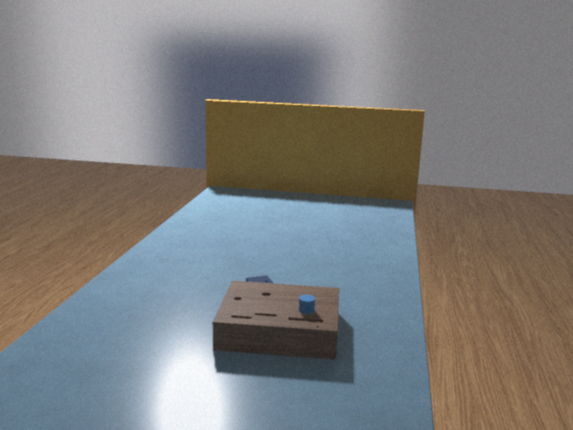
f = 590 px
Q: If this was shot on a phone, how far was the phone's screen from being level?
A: 73 deg
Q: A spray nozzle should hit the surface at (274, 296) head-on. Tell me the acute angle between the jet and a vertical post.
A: 1 deg
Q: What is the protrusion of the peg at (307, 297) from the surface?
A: 2 centimetres
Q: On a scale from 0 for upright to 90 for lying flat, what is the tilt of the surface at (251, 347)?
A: 0 deg
